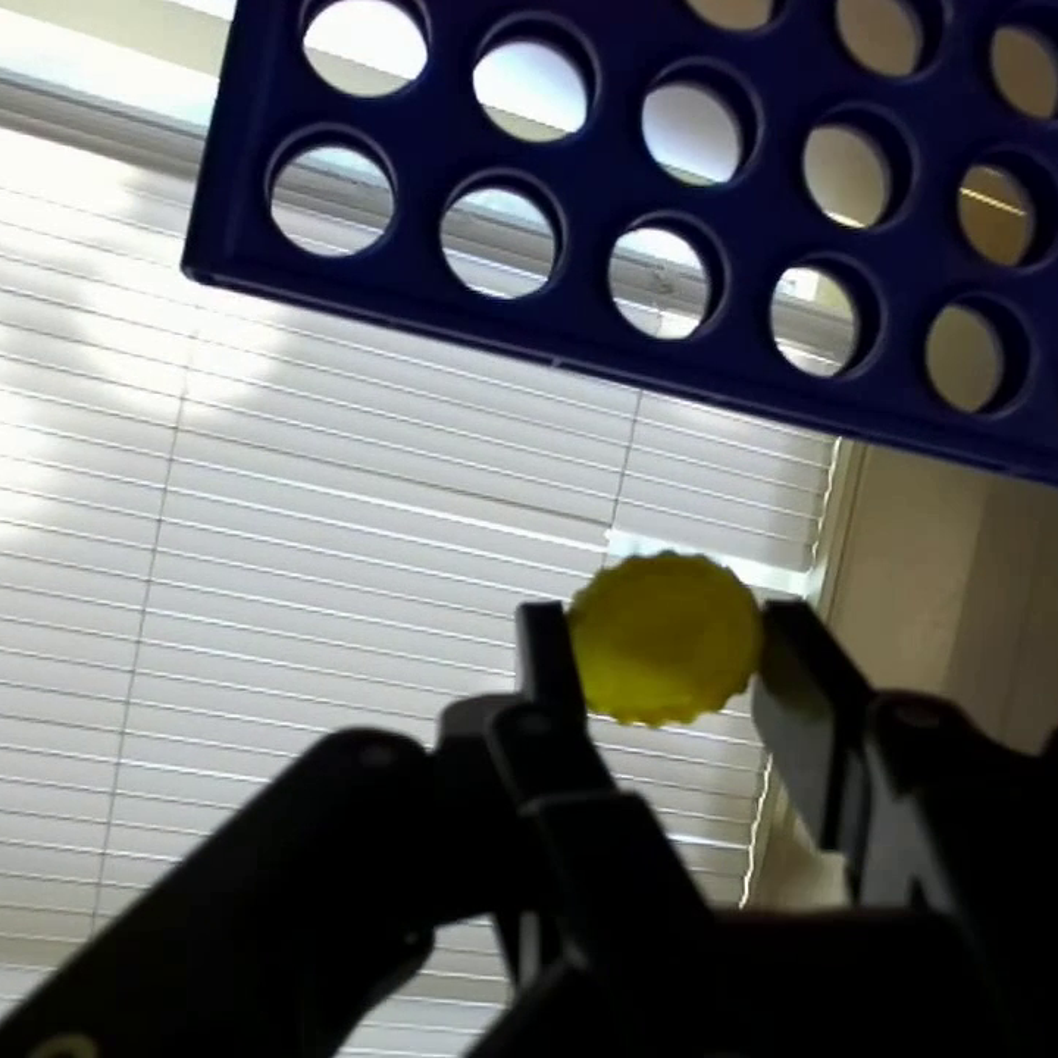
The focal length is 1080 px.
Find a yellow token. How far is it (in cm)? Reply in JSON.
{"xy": [661, 619], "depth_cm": 16.0}
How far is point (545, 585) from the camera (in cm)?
82.4
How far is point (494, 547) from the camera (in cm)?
81.3
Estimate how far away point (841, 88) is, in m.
0.225
